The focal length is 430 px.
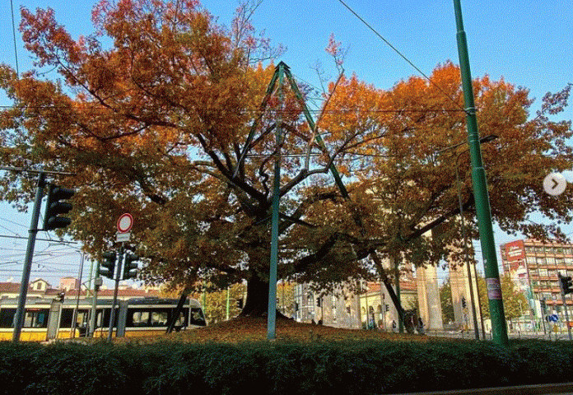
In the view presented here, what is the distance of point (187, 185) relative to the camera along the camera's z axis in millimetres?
16062

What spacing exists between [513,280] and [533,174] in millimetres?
70172

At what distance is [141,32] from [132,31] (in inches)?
10.5

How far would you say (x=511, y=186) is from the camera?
15.6 meters

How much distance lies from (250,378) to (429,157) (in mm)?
13747

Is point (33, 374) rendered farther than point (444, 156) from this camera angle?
No

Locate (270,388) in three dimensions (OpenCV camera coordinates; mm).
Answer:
(-234, 2793, 6223)

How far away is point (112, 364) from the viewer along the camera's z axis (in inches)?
231

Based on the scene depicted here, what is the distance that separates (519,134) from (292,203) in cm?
935

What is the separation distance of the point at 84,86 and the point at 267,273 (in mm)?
9053

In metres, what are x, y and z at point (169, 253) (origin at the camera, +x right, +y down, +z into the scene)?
(-3.75, 1.80, 13.62)

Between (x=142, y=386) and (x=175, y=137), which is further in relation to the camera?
(x=175, y=137)

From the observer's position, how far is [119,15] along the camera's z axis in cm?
1209

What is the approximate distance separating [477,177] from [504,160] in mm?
8479

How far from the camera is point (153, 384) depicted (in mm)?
5875

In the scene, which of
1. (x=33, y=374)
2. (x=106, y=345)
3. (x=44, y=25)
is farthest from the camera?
(x=44, y=25)

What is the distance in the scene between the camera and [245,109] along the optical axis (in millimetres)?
13500

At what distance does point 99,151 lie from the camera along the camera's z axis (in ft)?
46.3

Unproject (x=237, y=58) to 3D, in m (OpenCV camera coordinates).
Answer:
(-1.53, -4.36, 13.34)

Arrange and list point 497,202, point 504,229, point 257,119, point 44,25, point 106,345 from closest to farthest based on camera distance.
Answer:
point 106,345
point 44,25
point 257,119
point 497,202
point 504,229

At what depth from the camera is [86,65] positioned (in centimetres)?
1220

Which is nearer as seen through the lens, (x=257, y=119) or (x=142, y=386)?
(x=142, y=386)

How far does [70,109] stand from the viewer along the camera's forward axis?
12.8 m
